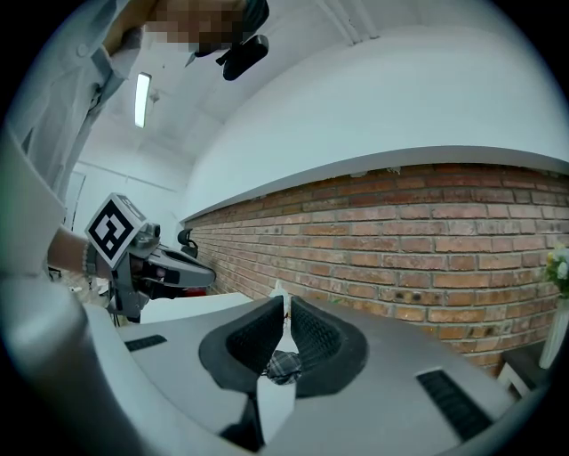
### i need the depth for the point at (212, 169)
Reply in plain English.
Maybe 165 cm.

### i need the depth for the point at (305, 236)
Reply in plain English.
Maybe 67 cm.

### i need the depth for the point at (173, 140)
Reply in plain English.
Maybe 252 cm.

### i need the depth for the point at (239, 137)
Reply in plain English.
Maybe 123 cm.

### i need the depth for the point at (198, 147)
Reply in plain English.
Maybe 286 cm.

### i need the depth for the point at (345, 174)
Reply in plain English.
Maybe 54 cm.

